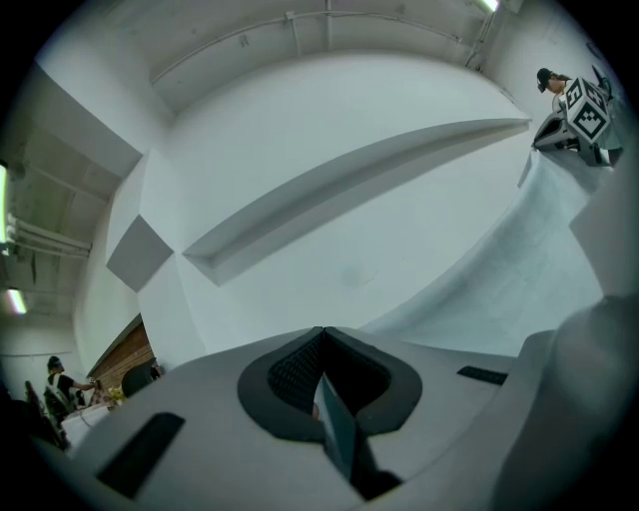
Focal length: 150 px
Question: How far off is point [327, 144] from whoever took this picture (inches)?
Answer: 19.5

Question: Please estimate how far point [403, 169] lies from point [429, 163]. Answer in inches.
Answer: 7.4

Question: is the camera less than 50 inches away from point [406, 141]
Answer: Yes.

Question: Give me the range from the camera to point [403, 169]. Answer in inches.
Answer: 25.0

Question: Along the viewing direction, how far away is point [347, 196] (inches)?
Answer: 24.7

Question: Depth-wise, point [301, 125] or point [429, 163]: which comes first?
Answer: point [301, 125]

